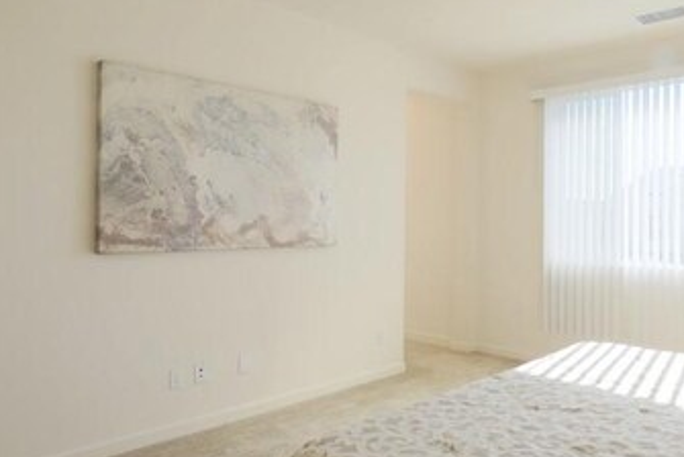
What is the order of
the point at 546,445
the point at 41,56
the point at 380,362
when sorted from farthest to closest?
the point at 380,362 → the point at 41,56 → the point at 546,445

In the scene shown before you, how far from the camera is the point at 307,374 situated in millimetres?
3935

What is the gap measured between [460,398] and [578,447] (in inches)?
20.4

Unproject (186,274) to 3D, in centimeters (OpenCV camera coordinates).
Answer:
(-81, 25, 343)

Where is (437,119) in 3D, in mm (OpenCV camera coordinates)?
(965, -1068, 5469)

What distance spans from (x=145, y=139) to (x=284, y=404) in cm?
180

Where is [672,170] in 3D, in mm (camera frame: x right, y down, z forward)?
(2309, -406, 3582)

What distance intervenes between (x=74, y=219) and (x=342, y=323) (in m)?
1.78

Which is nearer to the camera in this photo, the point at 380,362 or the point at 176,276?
the point at 176,276

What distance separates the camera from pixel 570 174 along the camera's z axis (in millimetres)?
4244

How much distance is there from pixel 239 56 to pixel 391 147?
4.30ft

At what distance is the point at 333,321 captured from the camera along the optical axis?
4065 mm

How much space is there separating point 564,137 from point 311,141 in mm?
2002

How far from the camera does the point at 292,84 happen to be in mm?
3792

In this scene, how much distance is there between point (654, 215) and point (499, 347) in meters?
1.83

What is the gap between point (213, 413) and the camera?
3.54 metres

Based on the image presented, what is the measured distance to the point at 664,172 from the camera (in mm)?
3630

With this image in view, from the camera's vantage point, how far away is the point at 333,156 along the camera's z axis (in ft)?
13.0

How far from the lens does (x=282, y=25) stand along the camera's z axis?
3.72 meters

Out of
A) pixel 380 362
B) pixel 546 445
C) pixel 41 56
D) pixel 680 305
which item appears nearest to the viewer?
pixel 546 445

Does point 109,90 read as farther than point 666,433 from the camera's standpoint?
Yes

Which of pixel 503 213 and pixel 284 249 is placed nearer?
pixel 284 249

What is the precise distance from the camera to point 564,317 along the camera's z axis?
430 cm
